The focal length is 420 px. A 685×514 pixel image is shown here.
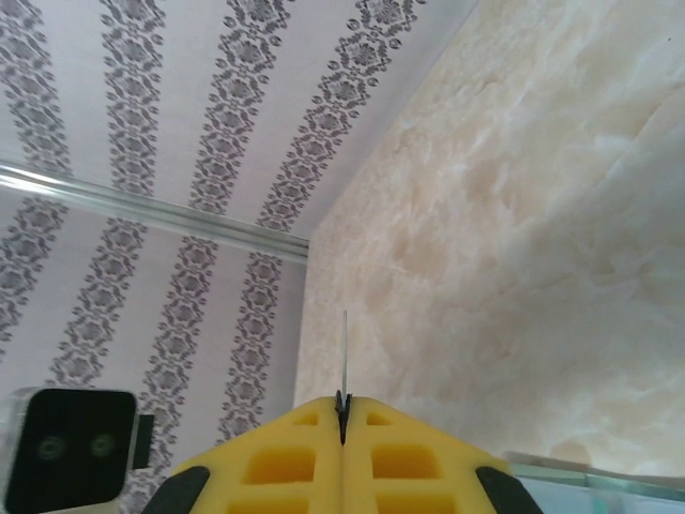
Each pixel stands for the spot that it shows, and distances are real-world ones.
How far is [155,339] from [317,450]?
28.90 inches

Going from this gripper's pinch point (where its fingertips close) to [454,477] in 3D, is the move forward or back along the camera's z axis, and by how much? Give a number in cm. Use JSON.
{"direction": "back", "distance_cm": 3.3}

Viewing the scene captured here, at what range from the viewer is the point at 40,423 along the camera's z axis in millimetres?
150

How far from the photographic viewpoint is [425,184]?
441 mm

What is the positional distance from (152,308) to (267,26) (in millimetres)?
503

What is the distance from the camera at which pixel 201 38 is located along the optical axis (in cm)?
51.1

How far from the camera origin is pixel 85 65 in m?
0.551

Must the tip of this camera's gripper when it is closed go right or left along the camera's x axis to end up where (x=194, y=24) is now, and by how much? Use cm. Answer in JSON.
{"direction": "left", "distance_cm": 17.7}

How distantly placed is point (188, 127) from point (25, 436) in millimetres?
574

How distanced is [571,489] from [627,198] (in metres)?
0.153

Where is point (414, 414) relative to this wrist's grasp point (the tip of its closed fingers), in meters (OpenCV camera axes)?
(0.061, 0.096, 0.268)

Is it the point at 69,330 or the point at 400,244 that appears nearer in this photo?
the point at 400,244

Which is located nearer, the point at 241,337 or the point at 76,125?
the point at 76,125

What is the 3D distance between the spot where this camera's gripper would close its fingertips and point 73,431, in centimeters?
12.4

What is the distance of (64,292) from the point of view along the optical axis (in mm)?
695

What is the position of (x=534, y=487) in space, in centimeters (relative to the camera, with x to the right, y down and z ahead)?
(10.4, 12.2, 22.6)

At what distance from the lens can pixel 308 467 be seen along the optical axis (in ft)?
0.233

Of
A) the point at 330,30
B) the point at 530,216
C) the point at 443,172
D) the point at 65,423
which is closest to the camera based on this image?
the point at 65,423

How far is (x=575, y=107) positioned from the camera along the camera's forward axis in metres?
0.272

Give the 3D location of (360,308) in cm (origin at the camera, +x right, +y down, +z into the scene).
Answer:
(2.2, 5.9, 52.4)

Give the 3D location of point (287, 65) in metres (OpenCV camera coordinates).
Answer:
(-0.071, -0.251, 0.538)

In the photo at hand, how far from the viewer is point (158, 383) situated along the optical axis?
695 mm

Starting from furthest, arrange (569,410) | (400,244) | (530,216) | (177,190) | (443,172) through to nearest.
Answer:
(177,190)
(400,244)
(443,172)
(530,216)
(569,410)

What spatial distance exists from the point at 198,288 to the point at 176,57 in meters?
0.409

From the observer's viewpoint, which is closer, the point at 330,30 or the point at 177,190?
the point at 330,30

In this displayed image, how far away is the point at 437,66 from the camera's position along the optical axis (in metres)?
0.479

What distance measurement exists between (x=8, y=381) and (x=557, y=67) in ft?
2.575
